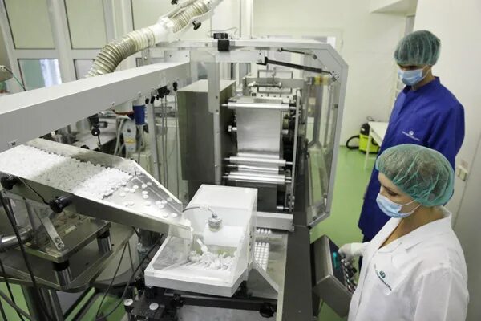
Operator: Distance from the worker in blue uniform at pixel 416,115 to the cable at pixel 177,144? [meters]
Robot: 1.14 meters.
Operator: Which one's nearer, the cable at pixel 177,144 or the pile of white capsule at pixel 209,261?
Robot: The pile of white capsule.
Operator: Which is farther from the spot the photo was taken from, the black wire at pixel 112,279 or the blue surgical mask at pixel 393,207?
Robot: The black wire.
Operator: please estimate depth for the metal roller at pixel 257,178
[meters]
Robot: 1.81 meters.
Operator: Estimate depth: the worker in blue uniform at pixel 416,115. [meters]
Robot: 1.82 meters.
